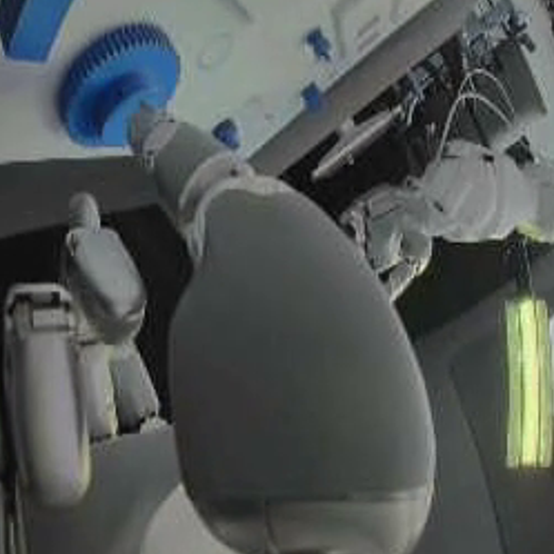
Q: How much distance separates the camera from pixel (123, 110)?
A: about 10.3 centimetres
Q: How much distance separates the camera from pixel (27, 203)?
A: about 14.9 centimetres
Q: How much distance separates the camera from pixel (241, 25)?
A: about 14.5 centimetres
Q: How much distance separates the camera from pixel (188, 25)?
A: about 11.8 centimetres
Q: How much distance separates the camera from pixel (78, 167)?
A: about 16.6 centimetres
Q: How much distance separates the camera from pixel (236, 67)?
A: about 18.3 centimetres
